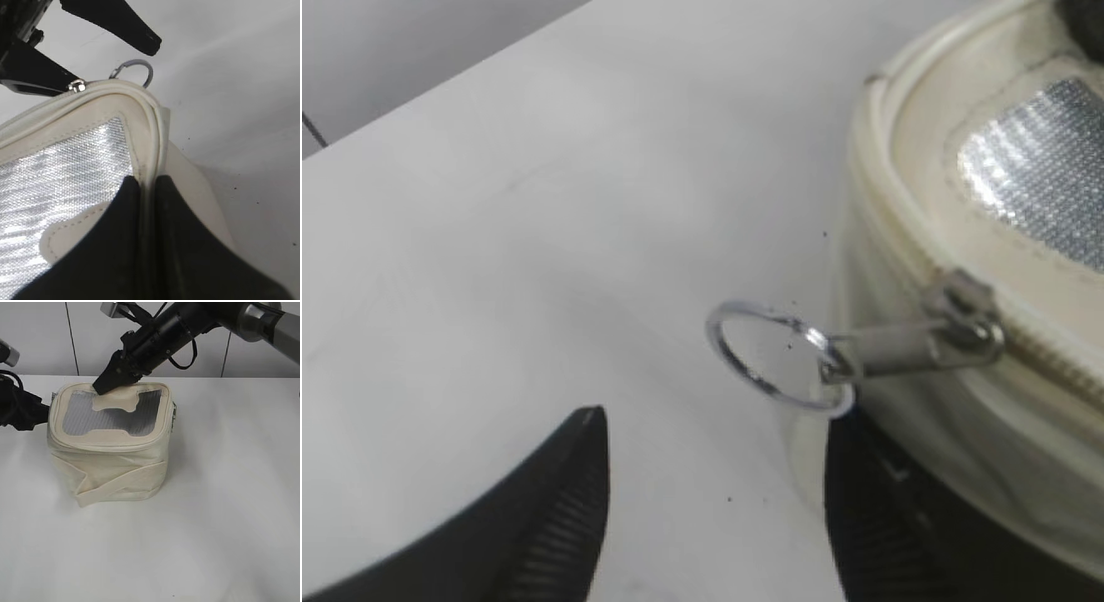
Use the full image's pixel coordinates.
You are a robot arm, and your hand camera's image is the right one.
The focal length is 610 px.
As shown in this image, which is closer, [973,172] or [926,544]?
[926,544]

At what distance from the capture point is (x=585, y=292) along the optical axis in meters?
0.251

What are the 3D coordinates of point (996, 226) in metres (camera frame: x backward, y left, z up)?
(-0.090, -0.043, 0.008)

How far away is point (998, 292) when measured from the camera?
8.2 cm

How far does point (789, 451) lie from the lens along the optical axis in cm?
21.2

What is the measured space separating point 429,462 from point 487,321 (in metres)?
0.057

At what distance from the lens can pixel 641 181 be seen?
0.285 meters

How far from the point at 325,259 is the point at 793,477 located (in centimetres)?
21.3

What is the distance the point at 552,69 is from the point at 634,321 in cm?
16.6

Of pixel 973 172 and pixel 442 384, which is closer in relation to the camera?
pixel 973 172

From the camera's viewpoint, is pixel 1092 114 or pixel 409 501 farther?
pixel 409 501

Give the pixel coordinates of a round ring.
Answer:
(785, 355)

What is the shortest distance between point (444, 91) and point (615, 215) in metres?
0.131

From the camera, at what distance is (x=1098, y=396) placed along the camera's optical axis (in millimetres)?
76

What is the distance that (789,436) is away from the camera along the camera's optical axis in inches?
8.45

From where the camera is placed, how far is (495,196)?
28.2cm

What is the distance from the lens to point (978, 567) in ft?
0.224

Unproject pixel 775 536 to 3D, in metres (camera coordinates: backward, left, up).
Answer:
(-0.196, -0.023, -0.081)
